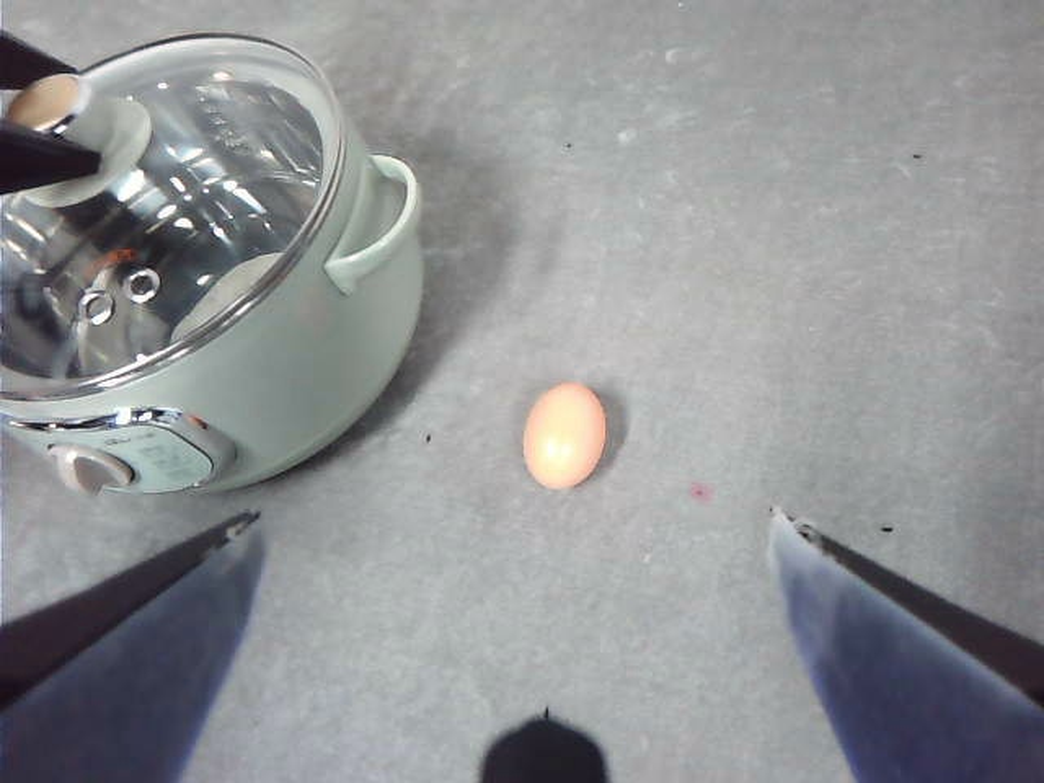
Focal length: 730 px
**If the photo were flipped vertically, which side would the lid be on, right or left?**
left

**If I drag the egg seen at (563, 439) straight away from the lid, which way does it move in the image, left or right?**
right

